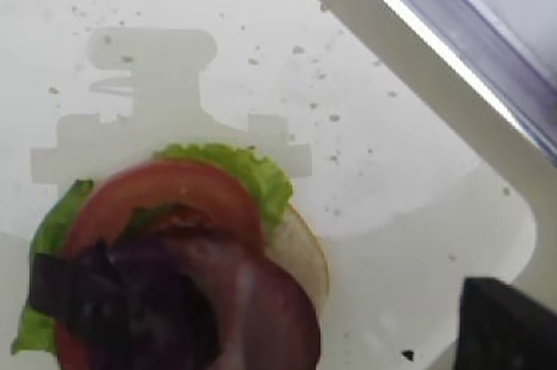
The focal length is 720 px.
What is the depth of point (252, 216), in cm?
20.8
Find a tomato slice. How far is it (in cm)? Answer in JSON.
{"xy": [199, 185], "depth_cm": 20.4}
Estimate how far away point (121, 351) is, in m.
0.179
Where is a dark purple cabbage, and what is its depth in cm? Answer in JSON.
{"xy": [122, 298], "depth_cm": 17.9}
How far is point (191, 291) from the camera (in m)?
0.191
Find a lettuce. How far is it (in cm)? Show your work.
Pixel: (260, 176)
Edges: (194, 144), (284, 210)
Apparent size = √((284 - 194)² + (210 - 144)²) = 112 px
Physical size ≈ 3.4 cm
Depth = focal length · physical size / apparent size = 720 · 3.4 / 112 = 21.9 cm
